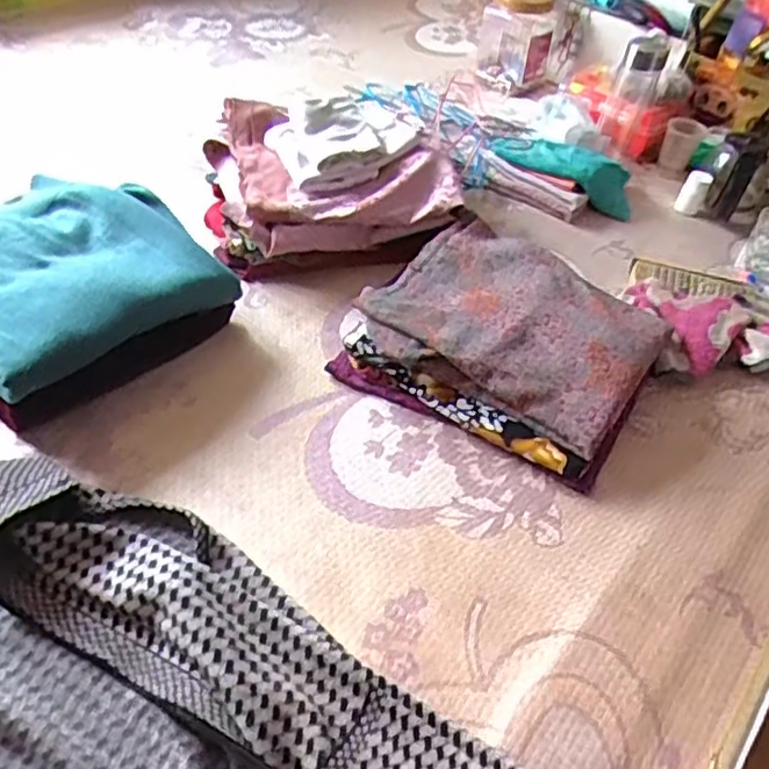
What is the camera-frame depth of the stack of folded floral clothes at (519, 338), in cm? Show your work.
Edges: (363, 288), (629, 411)
Physical size across the line of sight ~ 35.1 cm
Size in the image = sqrt((629 - 363)**2 + (411 - 288)**2) = 293 px
Focal length ~ 700 px
Distance from the camera = focal length * physical size / size in the image = 700 * 35.1 / 293 = 83.9 cm
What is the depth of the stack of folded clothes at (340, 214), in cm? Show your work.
Edges: (212, 188), (461, 188)
Physical size across the line of sight ~ 35.1 cm
Size in the image = 461 - 212 = 249 px
Distance from the camera = focal length * physical size / size in the image = 700 * 35.1 / 249 = 98.7 cm
